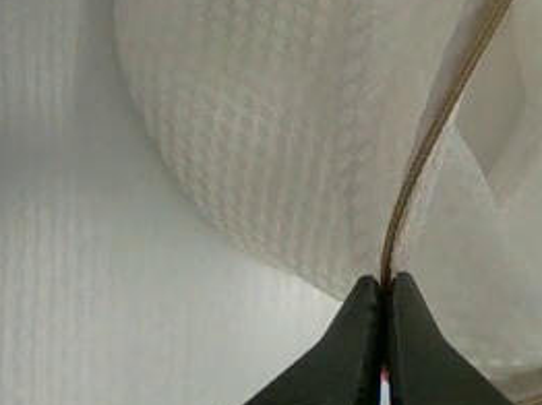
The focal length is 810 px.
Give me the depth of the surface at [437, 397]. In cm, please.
Approx. 9 cm
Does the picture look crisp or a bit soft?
a bit soft
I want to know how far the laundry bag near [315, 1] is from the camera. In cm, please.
Approx. 17 cm
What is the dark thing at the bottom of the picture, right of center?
gripper fingers
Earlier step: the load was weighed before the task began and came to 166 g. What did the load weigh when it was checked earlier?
166 g
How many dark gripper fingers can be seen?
Two gripper fingers can be seen.
